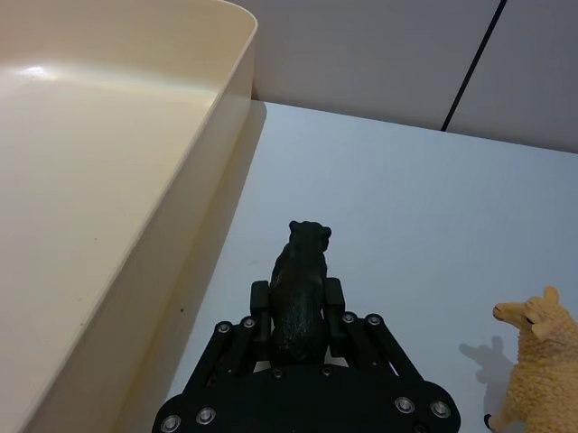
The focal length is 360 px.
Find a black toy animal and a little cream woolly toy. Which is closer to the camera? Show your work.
Black toy animal: at (301, 271), depth ≈ 16.2 cm
Little cream woolly toy: at (535, 365), depth ≈ 13.8 cm
Comparison: 13.8 < 16.2
Closer: little cream woolly toy
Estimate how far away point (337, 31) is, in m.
0.288
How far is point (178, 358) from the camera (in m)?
0.173
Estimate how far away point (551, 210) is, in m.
0.277
